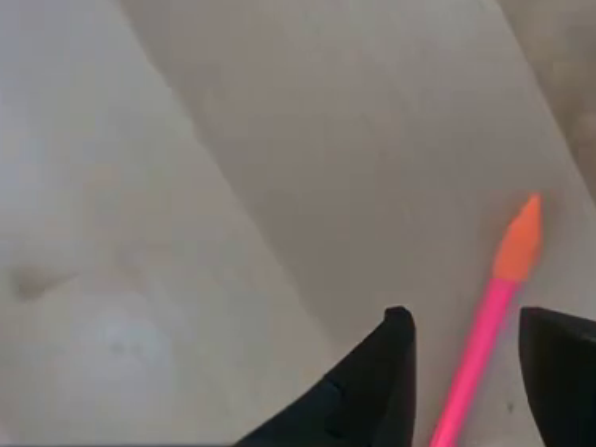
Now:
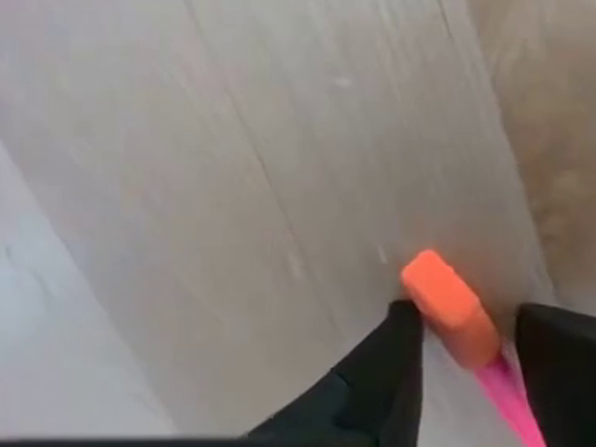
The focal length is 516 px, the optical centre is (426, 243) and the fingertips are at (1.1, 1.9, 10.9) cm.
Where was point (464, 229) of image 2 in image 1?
[531, 176]
